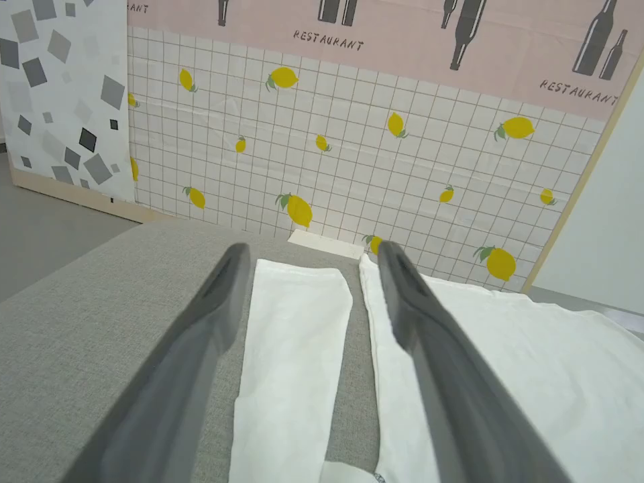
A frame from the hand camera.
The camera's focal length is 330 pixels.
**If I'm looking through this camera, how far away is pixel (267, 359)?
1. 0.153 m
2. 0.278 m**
2

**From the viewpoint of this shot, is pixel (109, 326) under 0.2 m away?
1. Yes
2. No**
2

